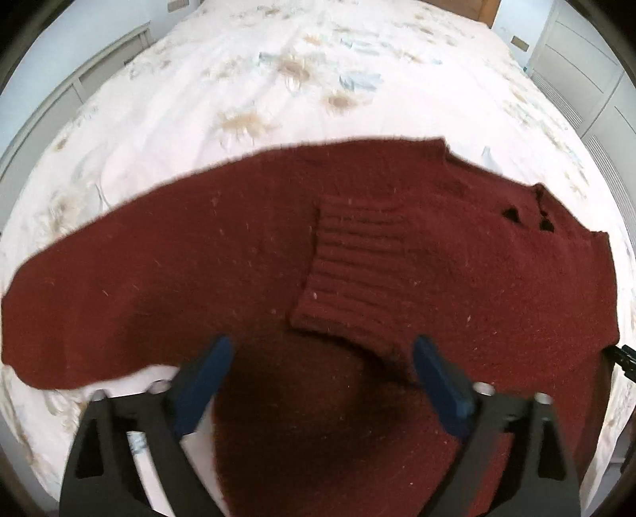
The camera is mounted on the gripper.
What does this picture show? An open gripper is held over a dark red knitted sweater lying partly folded on a bed with a pale floral cover.
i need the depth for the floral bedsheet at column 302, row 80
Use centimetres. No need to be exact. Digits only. 22
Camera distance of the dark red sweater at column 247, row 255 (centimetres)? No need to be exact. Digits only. 13
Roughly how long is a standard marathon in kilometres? About 42 kilometres
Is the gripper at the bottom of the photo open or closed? The gripper is open, with its two fingers spread apart.
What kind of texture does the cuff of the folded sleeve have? Ribbed knit
